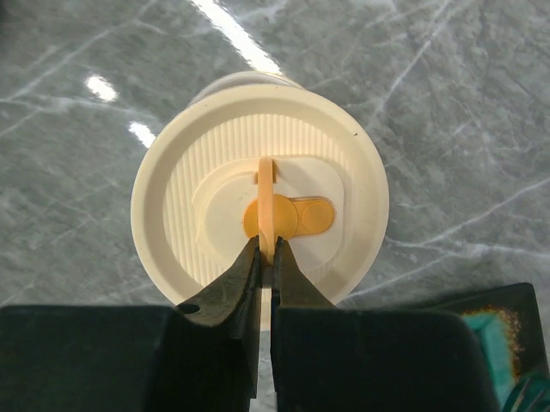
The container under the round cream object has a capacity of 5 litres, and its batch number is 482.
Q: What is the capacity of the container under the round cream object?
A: The container's capacity is 5 litres.
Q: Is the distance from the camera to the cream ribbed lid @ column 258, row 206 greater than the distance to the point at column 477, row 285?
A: Nope
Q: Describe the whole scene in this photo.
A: A round cream lid with orange parts in its middle is seen from above on a grey marble-patterned surface. Dark gripper fingers reach in from the bottom edge, close to the lid's upright orange piece. Part of a dark tray-like object with something teal on it shows in the bottom right corner.
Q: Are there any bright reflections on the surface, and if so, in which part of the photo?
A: Yes, toward the upper left.
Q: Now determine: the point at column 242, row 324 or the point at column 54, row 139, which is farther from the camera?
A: point at column 54, row 139
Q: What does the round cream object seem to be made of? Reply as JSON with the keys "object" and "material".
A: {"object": "round cream object", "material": "plastic"}
